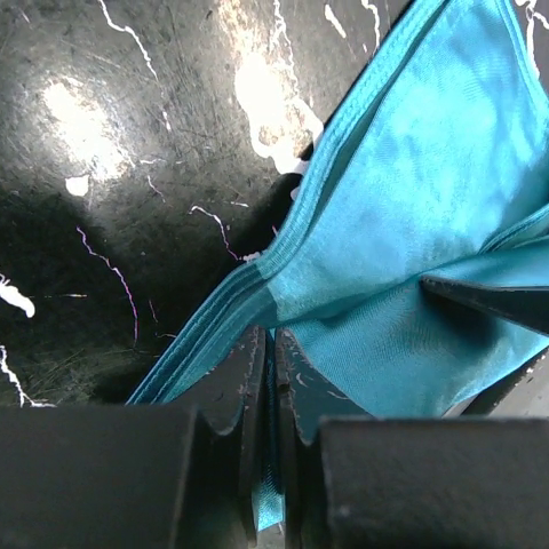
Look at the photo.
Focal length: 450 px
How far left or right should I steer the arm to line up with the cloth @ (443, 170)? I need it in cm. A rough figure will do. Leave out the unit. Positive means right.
+7
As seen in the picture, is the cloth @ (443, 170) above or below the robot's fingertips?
above
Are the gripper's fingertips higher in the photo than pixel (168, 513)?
yes
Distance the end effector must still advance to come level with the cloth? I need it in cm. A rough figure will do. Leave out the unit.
7
